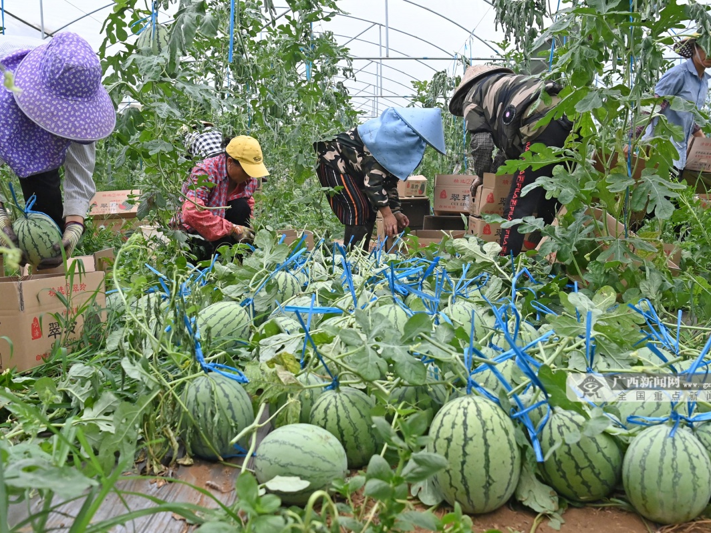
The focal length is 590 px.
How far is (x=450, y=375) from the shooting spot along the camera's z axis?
145cm

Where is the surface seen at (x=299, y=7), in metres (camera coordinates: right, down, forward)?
(-0.44, -2.03, 4.64)

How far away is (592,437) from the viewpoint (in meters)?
1.30

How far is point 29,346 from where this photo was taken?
2.06m

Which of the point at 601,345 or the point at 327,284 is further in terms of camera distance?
the point at 327,284

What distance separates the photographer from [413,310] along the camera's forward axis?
185 cm

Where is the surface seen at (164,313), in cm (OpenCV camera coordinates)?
(-59, 14, 182)

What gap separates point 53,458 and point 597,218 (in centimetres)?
266

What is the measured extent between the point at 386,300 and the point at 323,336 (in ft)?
1.52

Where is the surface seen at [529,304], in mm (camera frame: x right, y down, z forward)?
(603, 131, 2036)

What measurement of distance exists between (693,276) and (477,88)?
6.94 feet

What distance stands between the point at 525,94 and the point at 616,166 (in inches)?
46.4

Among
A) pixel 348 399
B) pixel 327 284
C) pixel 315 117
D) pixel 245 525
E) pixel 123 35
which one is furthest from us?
pixel 315 117

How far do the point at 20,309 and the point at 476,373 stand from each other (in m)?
1.55

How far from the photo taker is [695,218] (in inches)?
108

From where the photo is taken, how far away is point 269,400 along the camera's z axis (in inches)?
58.9

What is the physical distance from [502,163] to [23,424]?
3.72 meters

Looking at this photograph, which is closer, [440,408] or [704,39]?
[440,408]

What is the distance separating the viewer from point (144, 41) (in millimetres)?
2955

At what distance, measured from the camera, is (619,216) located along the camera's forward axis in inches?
101

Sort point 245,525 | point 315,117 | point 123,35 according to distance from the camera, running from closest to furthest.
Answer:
point 245,525 < point 123,35 < point 315,117

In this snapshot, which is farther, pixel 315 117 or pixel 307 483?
pixel 315 117

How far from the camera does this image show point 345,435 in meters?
1.39
